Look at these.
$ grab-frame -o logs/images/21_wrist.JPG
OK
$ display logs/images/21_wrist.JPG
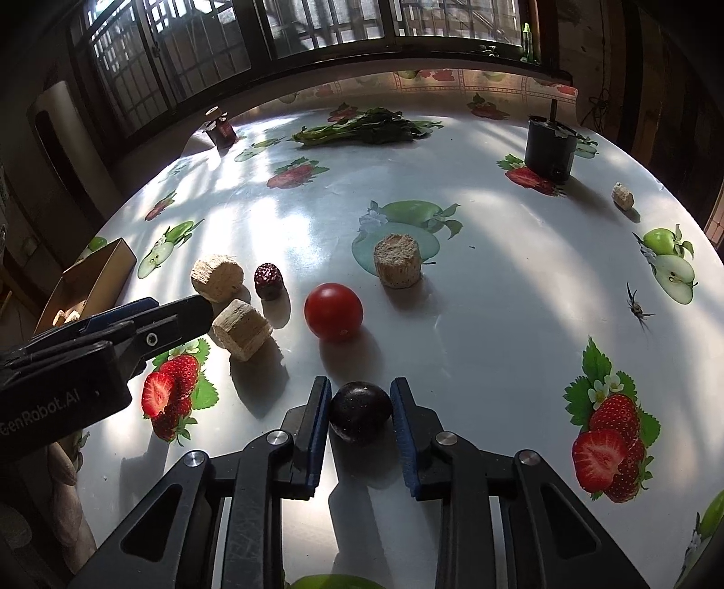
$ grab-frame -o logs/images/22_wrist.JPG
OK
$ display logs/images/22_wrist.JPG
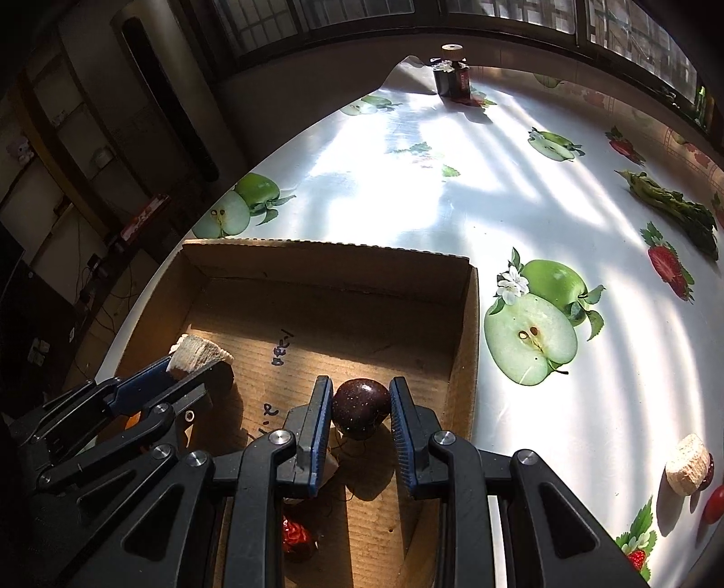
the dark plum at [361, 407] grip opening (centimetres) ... 2.3
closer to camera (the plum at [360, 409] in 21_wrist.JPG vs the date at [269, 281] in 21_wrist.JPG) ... plum
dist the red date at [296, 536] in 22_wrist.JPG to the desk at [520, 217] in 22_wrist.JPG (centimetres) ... 24.4
